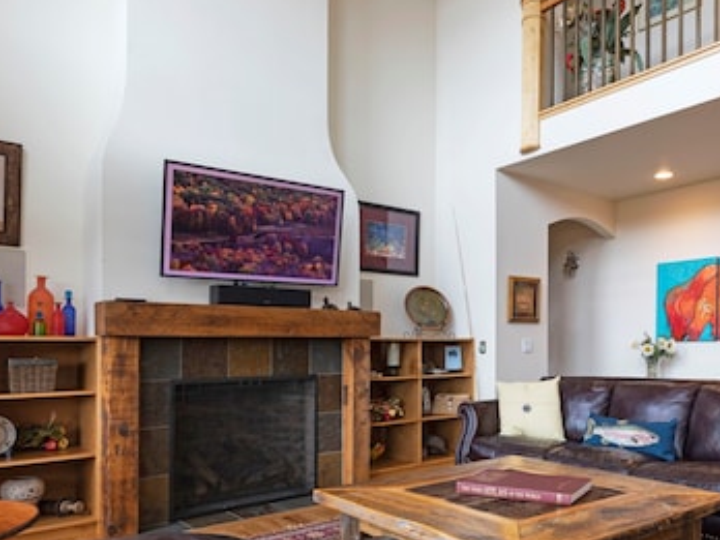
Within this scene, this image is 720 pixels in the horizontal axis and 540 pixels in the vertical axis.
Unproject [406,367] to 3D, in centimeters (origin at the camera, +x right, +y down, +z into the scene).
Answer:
(39, 80, 484)

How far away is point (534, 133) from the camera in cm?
465

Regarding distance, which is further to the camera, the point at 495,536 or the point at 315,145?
the point at 315,145

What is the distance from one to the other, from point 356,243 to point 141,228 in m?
1.49

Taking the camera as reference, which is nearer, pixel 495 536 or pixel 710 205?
pixel 495 536

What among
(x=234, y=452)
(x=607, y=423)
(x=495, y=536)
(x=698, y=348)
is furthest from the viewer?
(x=698, y=348)

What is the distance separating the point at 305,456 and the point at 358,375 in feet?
2.18

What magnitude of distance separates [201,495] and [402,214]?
276 centimetres

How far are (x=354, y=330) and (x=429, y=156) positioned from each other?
2114 millimetres

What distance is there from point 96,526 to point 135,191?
1896 mm

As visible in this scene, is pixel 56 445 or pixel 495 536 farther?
pixel 56 445

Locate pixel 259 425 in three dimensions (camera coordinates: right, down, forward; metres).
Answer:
(-0.66, 1.05, 4.06)

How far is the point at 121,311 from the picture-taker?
133 inches

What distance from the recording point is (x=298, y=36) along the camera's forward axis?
14.9ft

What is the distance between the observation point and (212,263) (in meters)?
3.85

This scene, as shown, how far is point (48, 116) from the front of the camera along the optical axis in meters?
3.82

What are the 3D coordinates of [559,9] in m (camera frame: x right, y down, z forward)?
(1.63, -2.08, 4.96)

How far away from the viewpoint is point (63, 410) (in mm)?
3651

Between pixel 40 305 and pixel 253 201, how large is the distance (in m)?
1.35

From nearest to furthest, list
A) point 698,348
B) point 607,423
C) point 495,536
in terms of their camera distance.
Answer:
point 495,536 < point 607,423 < point 698,348

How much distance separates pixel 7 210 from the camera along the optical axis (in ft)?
11.9

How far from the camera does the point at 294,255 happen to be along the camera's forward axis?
4.16 meters

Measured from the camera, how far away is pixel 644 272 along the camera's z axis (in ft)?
18.7
